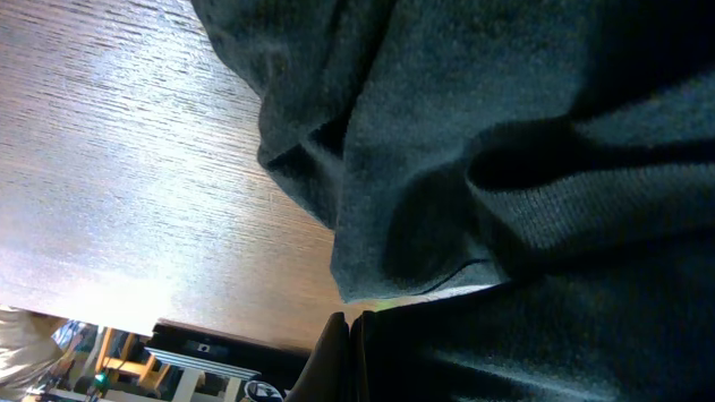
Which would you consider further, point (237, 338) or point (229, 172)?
point (237, 338)

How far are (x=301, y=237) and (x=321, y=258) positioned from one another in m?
0.02

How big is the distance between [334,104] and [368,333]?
4.8 centimetres

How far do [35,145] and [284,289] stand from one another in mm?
128

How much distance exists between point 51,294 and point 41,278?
0.05m

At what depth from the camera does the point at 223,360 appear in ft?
1.02

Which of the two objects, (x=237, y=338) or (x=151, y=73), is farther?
(x=237, y=338)

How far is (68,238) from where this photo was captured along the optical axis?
197 millimetres

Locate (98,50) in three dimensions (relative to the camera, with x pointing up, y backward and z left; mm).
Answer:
(39, -95, 68)

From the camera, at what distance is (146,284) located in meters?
0.24

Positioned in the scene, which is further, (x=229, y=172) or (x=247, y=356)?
(x=247, y=356)

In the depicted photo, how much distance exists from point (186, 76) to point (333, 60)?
0.181 feet

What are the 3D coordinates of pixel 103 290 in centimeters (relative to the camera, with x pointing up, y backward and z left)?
(-6.5, -26.5, 18.4)

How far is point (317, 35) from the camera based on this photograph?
0.201 ft

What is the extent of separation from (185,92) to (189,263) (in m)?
0.12

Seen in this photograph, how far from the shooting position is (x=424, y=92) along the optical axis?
6.1 cm

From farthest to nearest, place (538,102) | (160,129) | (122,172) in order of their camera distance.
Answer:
(122,172), (160,129), (538,102)

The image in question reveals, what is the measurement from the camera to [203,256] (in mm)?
190

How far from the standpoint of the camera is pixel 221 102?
0.10 metres

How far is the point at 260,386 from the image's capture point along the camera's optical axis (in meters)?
0.32

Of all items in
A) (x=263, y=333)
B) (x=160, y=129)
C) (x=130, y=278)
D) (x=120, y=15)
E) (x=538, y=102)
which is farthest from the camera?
(x=263, y=333)

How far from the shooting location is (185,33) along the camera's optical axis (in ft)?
0.29

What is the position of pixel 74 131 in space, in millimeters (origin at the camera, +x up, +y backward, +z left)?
(23, -124, 96)
